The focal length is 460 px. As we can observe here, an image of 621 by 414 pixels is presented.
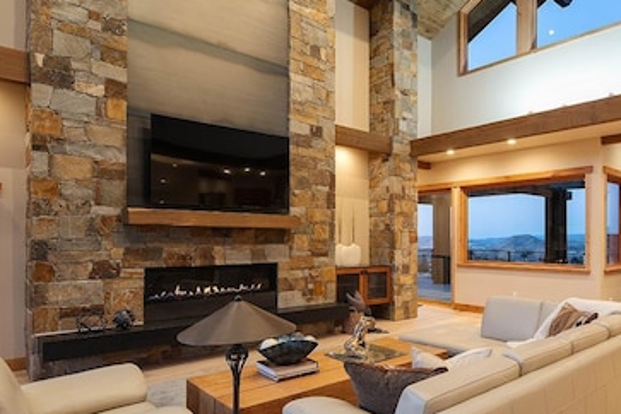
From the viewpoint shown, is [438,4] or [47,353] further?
[438,4]

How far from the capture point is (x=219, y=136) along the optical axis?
534 cm

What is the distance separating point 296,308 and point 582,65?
5.20 metres

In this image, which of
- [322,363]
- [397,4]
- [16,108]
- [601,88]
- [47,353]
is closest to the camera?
[322,363]

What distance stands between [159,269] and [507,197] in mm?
5338

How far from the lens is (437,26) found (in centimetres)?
813

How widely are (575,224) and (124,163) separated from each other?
19.4 feet

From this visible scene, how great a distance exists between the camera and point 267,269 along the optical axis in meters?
5.72

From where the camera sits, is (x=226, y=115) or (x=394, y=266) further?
(x=394, y=266)

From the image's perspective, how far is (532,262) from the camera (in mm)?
6729

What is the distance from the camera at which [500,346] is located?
344cm

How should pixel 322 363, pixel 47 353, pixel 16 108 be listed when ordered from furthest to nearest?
pixel 16 108, pixel 47 353, pixel 322 363

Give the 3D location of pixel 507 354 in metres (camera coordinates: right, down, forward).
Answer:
(0.90, 0.68, 1.92)

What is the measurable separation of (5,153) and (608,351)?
5.26 meters

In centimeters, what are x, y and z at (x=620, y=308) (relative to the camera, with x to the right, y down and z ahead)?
(221, 72, 288)

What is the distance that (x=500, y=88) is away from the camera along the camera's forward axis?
7.15m

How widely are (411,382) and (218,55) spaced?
4.68m

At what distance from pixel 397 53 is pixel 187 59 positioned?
128 inches

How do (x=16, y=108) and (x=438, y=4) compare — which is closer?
(x=16, y=108)

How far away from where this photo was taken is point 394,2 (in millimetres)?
7105

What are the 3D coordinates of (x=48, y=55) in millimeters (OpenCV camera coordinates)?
(-2211, -1293, 4615)

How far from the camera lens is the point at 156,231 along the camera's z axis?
5.00 m

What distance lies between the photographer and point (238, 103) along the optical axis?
5641mm
